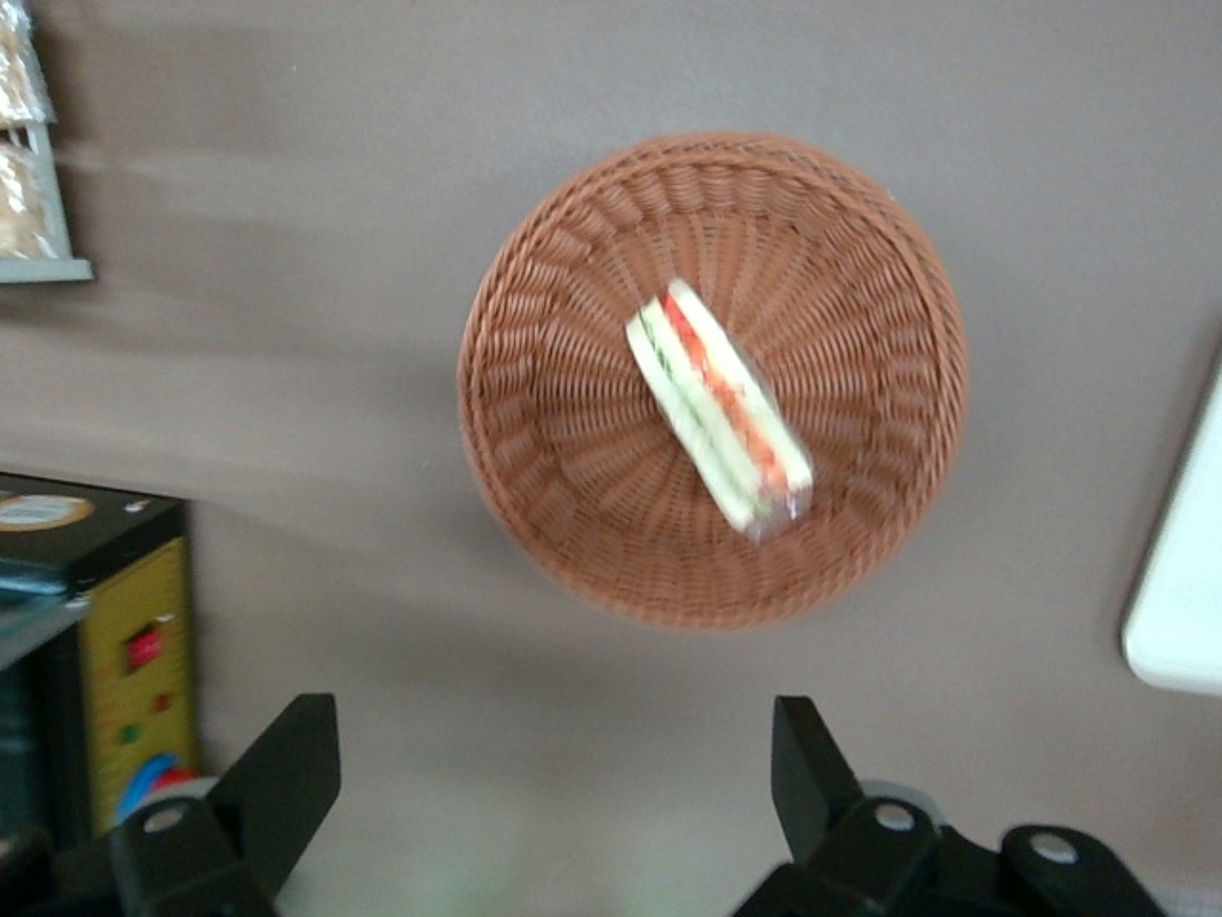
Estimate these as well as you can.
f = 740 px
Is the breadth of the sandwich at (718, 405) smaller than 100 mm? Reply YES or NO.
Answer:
YES
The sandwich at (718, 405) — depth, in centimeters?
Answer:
39.2 cm
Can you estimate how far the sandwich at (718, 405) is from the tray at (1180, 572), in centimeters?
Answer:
36.3 cm
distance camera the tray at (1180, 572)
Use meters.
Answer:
0.501 m
